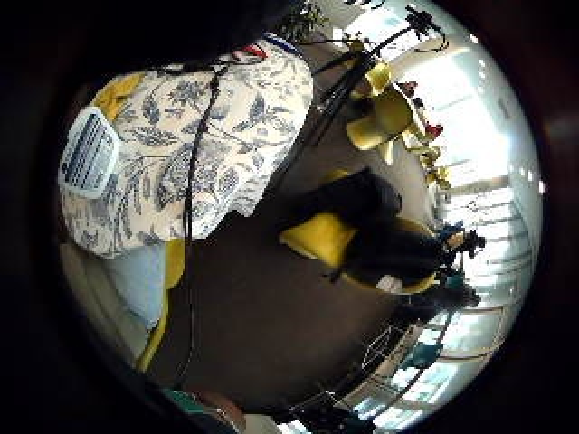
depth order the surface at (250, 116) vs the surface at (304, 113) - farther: surface at (304, 113)
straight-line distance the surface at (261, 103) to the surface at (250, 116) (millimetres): 38
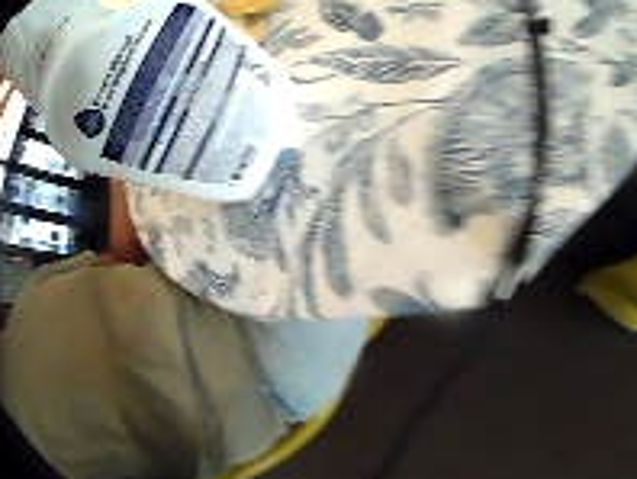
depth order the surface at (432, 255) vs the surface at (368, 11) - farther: surface at (368, 11)
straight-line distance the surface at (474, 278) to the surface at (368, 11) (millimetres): 205
